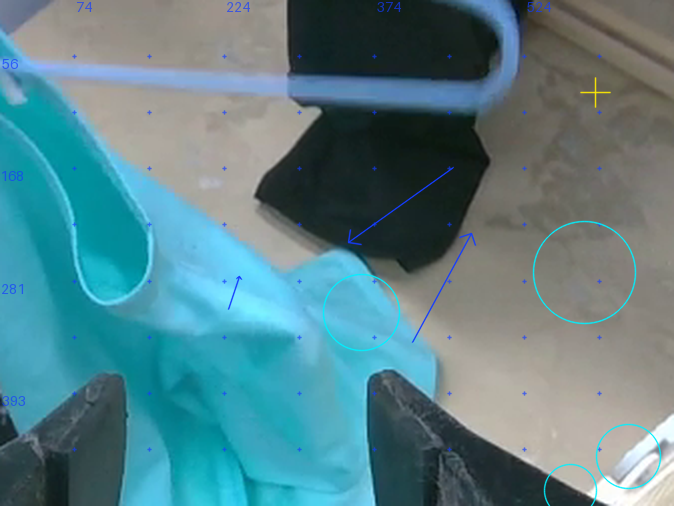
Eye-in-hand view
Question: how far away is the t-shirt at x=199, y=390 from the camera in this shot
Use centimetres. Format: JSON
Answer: {"estimate_cm": 49.6}

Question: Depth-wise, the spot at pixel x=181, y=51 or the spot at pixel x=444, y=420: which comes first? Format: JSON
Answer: {"estimate": "spot at pixel x=444, y=420"}

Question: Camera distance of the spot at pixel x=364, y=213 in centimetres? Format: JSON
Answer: {"estimate_cm": 62.7}

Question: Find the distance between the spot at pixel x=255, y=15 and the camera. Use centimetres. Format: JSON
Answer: {"estimate_cm": 78.1}

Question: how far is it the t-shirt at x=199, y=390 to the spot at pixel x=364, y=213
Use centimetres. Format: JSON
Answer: {"estimate_cm": 20.7}

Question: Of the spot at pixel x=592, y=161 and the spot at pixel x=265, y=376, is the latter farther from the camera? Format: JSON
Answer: {"estimate": false}

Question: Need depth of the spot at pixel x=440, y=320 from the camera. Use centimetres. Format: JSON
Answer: {"estimate_cm": 59.1}

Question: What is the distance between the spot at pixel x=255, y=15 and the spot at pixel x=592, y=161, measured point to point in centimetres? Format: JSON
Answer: {"estimate_cm": 35.0}

